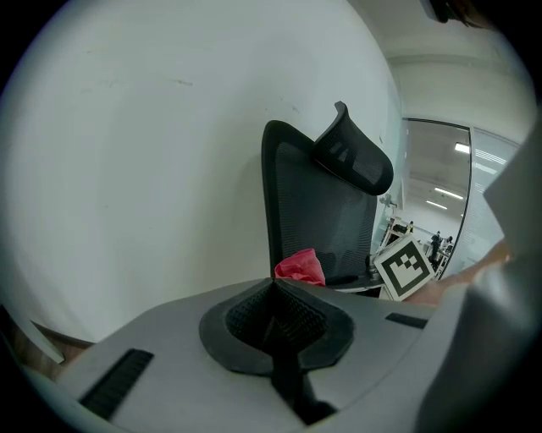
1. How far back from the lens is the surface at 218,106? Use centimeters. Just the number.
20.3
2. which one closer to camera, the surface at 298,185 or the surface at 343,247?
surface at 298,185
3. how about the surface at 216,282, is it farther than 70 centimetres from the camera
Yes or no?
No.
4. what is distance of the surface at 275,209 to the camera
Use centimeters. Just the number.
23.7
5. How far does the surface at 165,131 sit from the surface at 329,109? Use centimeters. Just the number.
49.8
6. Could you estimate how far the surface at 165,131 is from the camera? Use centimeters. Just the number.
16.9
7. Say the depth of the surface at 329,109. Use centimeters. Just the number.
35.6
